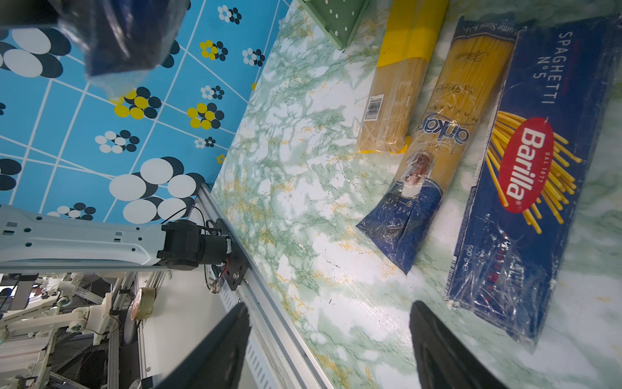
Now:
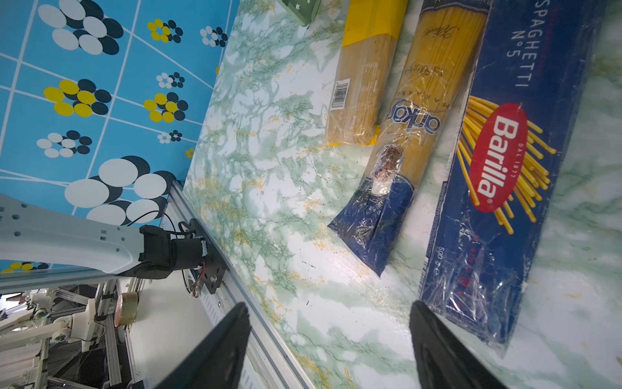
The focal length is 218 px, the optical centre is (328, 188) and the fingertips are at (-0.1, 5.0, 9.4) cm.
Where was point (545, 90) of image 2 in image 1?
[570, 107]
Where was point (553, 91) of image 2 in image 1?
[578, 108]
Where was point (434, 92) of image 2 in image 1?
[464, 107]
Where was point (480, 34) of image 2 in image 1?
[508, 59]
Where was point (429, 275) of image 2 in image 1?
[458, 272]
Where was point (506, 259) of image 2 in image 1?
[534, 257]
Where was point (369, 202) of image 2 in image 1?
[399, 204]
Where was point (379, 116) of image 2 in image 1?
[409, 128]
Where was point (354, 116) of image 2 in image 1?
[387, 127]
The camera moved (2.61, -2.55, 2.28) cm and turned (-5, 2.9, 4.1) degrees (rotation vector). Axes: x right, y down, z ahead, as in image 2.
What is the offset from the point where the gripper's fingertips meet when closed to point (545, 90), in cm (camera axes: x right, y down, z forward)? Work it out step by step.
Match in image 1: (570, 107)
Lens distortion: small
Without the rotation = (570, 107) rotated by (5, -2.9, -4.1) degrees = (549, 73)
Disparity in y = 73 - 90 = -17 px
Pixels from centre = 73 - 188 = -115 px
Depth = (focal length * move down - pixels from centre * move ahead) / disparity = (218 * (-2.55) - (-115) * 2.28) / (-17) = (-555.9 - (-262.2)) / (-17) = -293.7 / (-17) = 17.3 cm
Right of the camera: about 17.3 cm
Down from the camera: about -7.4 cm
From the fingertips = (right, down, depth) - fingertips = (17.3, -7.4, 17.3) - (-0.1, 5.0, 9.4) = (17.4, -12.4, 7.9) cm
If I closed now, would that point be between the fingertips? no
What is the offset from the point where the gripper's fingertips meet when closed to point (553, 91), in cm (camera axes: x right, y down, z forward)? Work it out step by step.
Match in image 1: (578, 108)
Lens distortion: small
Without the rotation = (578, 108) rotated by (5, -2.9, -4.1) degrees = (556, 73)
Disparity in y = 73 - 91 = -18 px
Pixels from centre = 73 - 188 = -115 px
Depth = (focal length * move down - pixels from centre * move ahead) / disparity = (218 * (-2.55) - (-115) * 2.28) / (-18) = (-555.9 - (-262.2)) / (-18) = -293.7 / (-18) = 16.3 cm
Right of the camera: about 16.9 cm
Down from the camera: about -6.9 cm
From the fingertips = (right, down, depth) - fingertips = (16.9, -6.9, 16.3) - (-0.1, 5.0, 9.4) = (17.0, -11.9, 6.9) cm
If I closed now, would that point be between the fingertips? no
